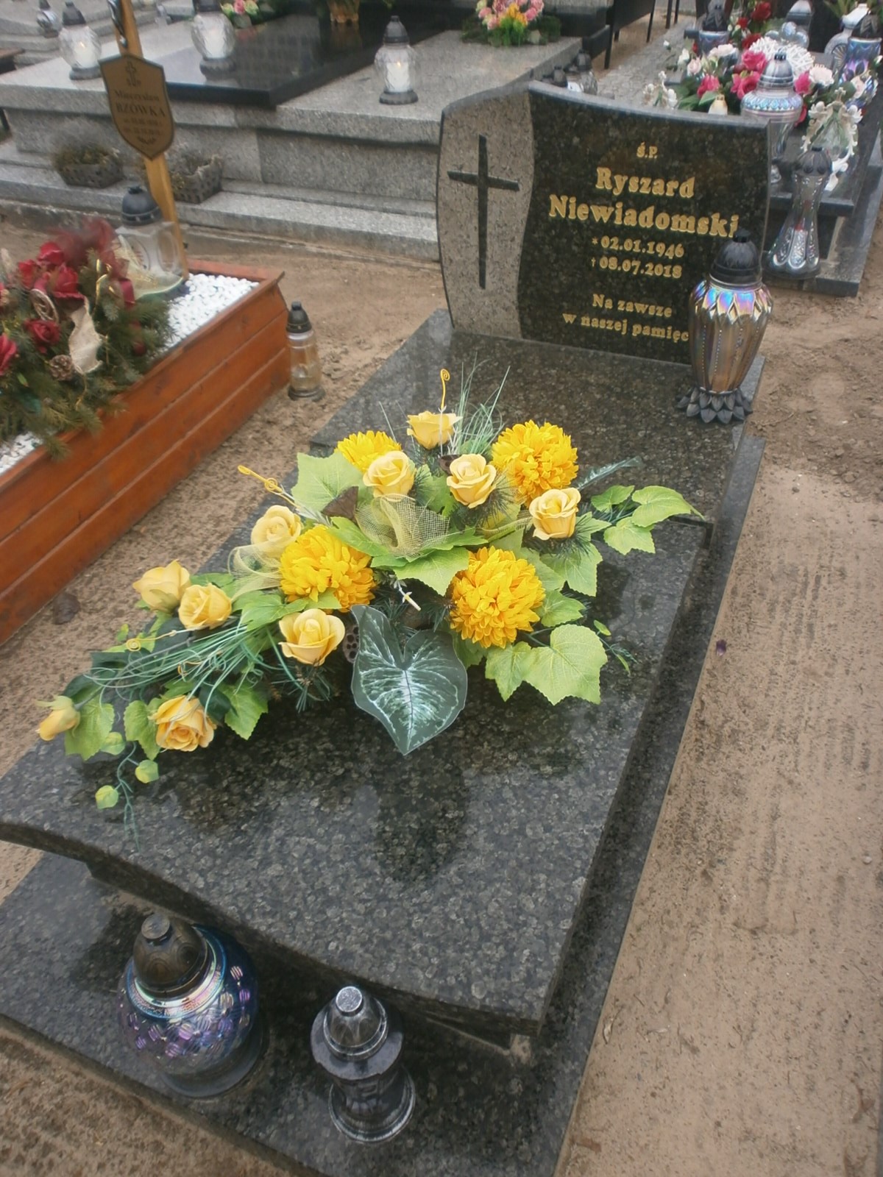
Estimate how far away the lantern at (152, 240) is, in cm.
270.6
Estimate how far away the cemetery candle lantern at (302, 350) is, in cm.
269.7
